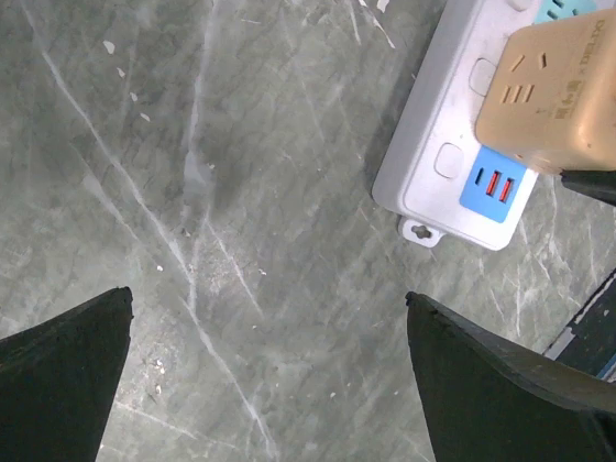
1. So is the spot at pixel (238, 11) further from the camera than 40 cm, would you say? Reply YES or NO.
NO
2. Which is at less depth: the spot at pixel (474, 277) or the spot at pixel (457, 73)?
spot at pixel (457, 73)
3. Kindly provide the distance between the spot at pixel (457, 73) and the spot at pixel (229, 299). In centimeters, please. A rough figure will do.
15
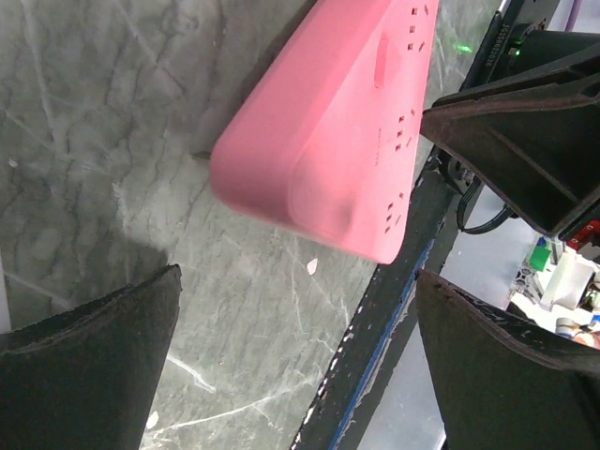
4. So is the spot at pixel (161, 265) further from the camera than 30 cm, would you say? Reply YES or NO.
NO
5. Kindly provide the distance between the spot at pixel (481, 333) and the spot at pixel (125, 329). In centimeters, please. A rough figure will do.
9
